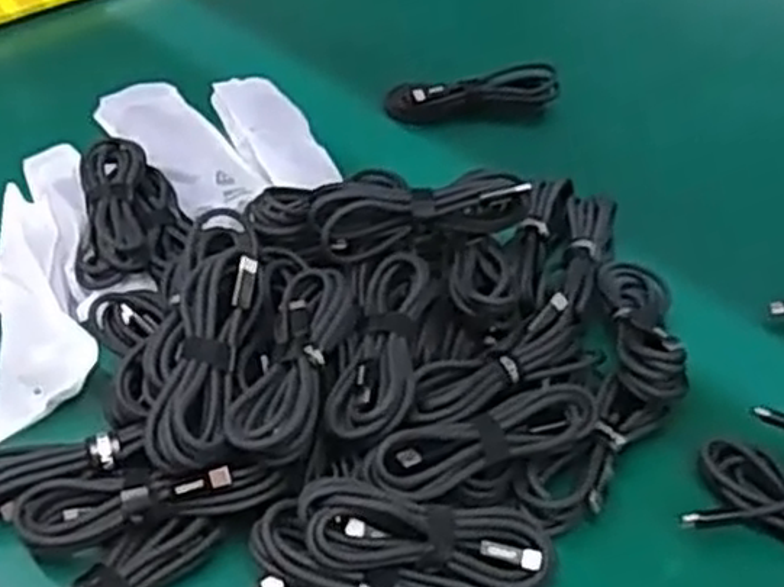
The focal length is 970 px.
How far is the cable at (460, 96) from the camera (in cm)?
68.3
